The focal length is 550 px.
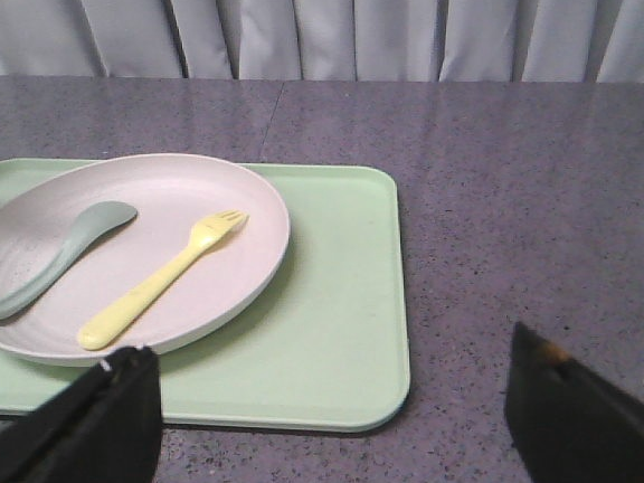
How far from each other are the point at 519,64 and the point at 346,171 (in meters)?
0.322

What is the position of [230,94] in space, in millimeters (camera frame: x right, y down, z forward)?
(-110, -178, 665)

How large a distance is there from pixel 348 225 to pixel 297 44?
335 millimetres

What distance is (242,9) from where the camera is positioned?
65.6cm

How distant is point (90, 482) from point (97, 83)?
0.701 metres

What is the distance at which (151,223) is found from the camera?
0.442 meters

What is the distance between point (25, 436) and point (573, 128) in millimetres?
599

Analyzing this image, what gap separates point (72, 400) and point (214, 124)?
53.7 centimetres

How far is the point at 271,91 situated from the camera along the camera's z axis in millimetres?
672

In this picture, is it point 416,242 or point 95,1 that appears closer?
point 416,242

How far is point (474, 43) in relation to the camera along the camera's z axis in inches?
25.76

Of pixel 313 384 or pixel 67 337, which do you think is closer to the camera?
pixel 313 384

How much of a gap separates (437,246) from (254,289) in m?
0.155

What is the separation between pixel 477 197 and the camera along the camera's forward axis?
47.7 cm

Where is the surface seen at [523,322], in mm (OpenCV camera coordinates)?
(130, 52, 360)

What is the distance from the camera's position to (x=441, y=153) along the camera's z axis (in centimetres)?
53.9

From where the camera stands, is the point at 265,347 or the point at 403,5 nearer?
the point at 265,347

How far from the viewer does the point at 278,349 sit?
1.121 feet

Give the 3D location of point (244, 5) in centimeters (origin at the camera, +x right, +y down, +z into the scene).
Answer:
(-9.2, -28.1, 65.1)

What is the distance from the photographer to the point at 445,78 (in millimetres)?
687

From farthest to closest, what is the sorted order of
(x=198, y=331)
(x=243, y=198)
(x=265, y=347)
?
(x=243, y=198) → (x=265, y=347) → (x=198, y=331)

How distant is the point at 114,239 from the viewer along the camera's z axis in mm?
423

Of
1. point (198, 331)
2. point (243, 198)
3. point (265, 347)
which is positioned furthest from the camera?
point (243, 198)
